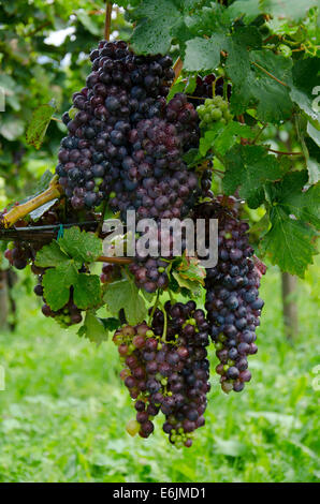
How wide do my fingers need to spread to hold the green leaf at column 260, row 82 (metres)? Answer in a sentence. From the image, the width of the green leaf at column 260, row 82 is estimated at 0.091 metres.
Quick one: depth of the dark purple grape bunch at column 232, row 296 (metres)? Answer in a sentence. Seen from the camera, the dark purple grape bunch at column 232, row 296 lies at a depth of 0.923 metres.
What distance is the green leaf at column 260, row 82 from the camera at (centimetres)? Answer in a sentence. The distance from the camera to the green leaf at column 260, row 82 is 83.2 centimetres.
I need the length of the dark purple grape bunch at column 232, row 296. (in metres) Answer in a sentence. At full length, the dark purple grape bunch at column 232, row 296 measures close to 0.209 metres.
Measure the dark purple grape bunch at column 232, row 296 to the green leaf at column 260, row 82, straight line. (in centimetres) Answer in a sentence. distance from the dark purple grape bunch at column 232, row 296 to the green leaf at column 260, row 82 is roughly 23.2 centimetres
